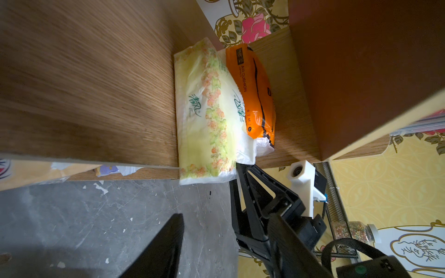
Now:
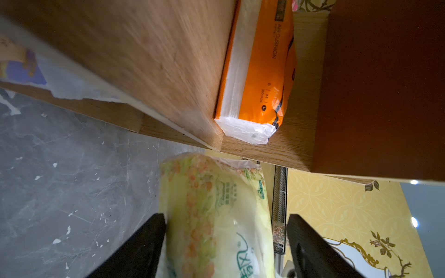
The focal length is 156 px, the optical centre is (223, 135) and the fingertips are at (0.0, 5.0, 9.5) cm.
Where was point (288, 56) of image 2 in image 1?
[257, 83]
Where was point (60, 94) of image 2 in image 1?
[126, 173]
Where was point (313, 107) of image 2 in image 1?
[303, 105]
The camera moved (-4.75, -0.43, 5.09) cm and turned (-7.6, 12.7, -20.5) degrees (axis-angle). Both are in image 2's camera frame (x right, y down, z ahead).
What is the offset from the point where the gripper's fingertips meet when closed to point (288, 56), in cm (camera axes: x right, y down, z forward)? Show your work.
Match in image 1: (257, 83)
Lens distortion: small
Without the rotation = (257, 83) rotated by (7.6, -12.7, 20.5) degrees = (243, 71)
Disparity in x = 243 − 288 = -45 px
Pixels from centre = 243 − 223 = 20 px
Depth = (focal length × move right − pixels from centre × move ahead) / disparity = (156 × (-4.75) − 20 × 5.09) / (-45) = (-741 − 101.8) / (-45) = -842.8 / (-45) = 18.7 cm
Right of the camera ≈ 7.8 cm
Down from the camera ≈ -8.9 cm
Offset = (right, down, depth) − fingertips = (7.8, -8.9, 18.7) − (0.0, 5.0, 9.5) = (7.8, -13.9, 9.2) cm
Between the fingers? no
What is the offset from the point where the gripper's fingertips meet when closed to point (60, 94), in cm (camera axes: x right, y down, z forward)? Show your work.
Match in image 1: (126, 173)
Lens distortion: small, but non-square pixels can throw off triangulation
Depth by eye ≈ 10.9 cm
Right of the camera ≈ -11.5 cm
Down from the camera ≈ -2.6 cm
Offset = (right, down, depth) − fingertips = (-11.5, -2.6, 10.9) − (0.0, 5.0, 9.5) = (-11.5, -7.6, 1.4) cm
Between the fingers? no
